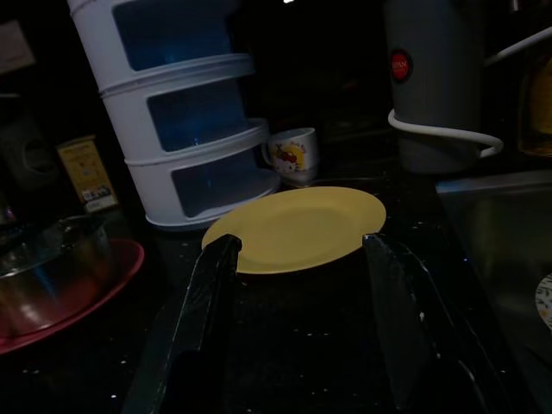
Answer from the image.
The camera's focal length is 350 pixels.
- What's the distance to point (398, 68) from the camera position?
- 18.6 in
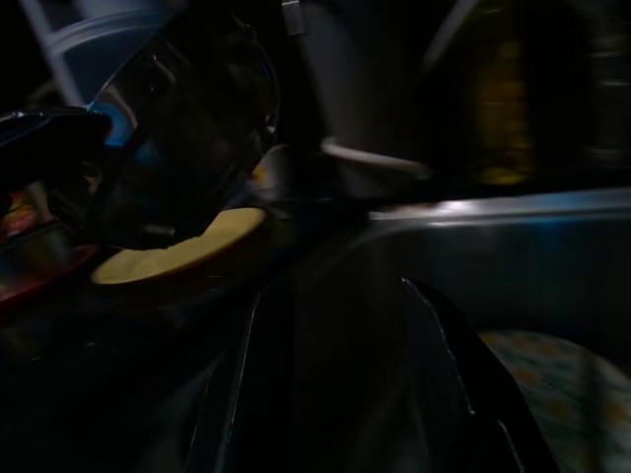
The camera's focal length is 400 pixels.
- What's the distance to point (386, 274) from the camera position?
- 18.0 in
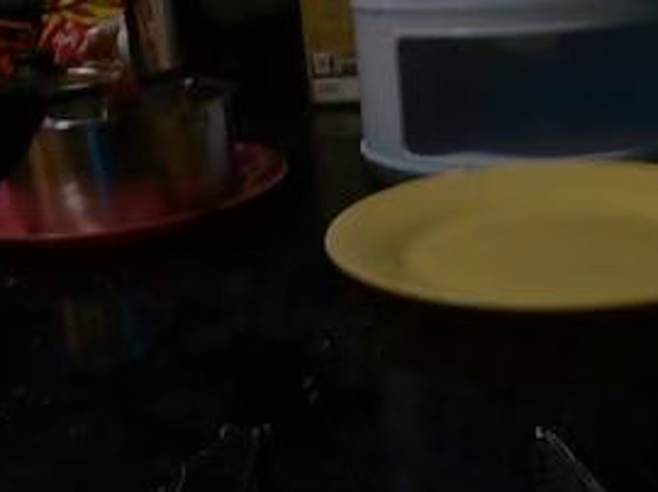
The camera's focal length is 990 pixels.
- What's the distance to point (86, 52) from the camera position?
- 43.8 in
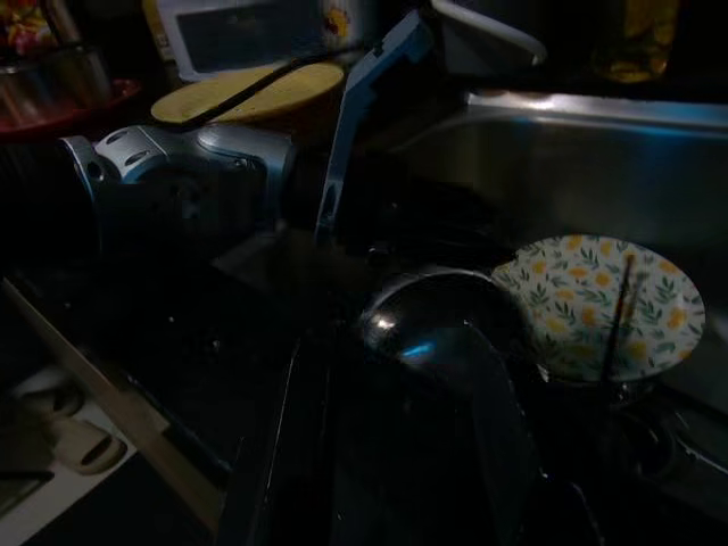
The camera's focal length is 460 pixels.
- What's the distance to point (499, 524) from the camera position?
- 3.0 in
